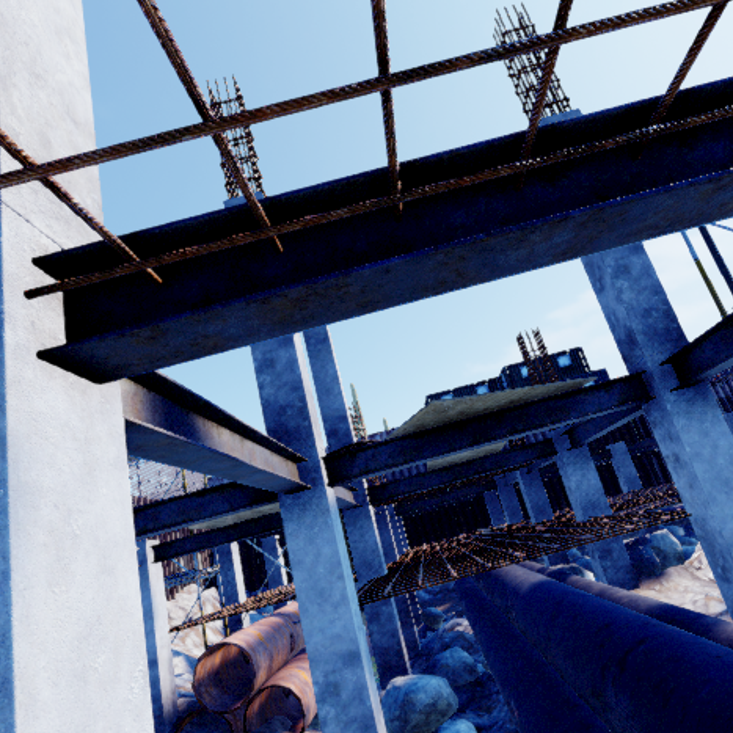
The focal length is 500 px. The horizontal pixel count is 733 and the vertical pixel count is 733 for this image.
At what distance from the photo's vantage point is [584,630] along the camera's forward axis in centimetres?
309

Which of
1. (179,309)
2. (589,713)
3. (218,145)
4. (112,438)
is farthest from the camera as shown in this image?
(589,713)

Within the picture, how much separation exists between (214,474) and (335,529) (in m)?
2.50

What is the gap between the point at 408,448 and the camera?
21.6 ft

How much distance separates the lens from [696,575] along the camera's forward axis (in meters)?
10.3

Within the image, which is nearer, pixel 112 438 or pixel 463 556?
pixel 112 438

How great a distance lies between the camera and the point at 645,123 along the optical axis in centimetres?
184

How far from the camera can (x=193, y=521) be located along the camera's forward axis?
6.48m

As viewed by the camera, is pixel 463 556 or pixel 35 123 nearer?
pixel 35 123

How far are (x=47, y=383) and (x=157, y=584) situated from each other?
11.3 m

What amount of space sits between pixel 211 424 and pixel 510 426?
4068mm

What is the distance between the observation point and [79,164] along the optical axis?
129cm

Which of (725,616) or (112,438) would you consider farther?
(725,616)

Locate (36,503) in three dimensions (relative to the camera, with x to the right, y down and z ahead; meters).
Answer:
(-0.96, 0.40, 1.52)

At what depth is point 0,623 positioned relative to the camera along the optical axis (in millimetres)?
1323

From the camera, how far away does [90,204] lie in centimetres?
236

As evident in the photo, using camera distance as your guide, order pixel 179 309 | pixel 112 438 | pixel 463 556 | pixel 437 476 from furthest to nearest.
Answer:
pixel 437 476 → pixel 463 556 → pixel 112 438 → pixel 179 309

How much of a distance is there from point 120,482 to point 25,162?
1.16 metres

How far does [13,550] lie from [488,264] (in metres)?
1.69

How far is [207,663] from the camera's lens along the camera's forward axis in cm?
1064

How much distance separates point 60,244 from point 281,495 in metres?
4.78

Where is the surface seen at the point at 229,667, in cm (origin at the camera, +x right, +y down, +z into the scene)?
(-313, 701, 1167)

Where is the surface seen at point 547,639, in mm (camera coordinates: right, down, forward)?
(1402, 2109, 3741)
